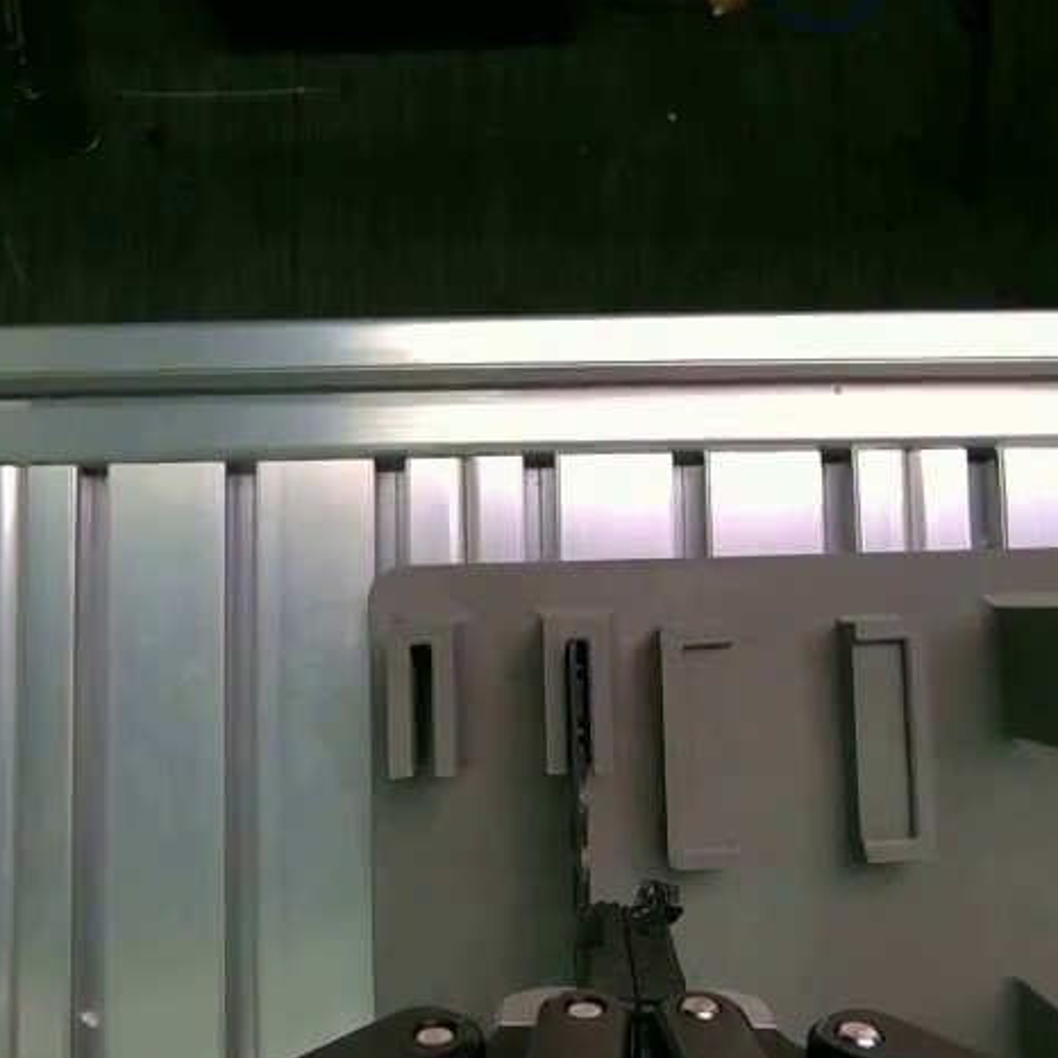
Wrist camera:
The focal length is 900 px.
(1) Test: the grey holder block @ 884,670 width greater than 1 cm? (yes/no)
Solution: Yes.
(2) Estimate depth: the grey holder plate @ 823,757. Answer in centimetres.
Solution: 22.7 cm.
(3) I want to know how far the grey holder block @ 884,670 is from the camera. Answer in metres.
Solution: I'd say 0.220 m.
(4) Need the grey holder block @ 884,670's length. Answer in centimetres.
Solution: I'd guess 5.8 cm.
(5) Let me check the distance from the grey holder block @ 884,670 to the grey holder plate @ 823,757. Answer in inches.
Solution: ~1.1 in
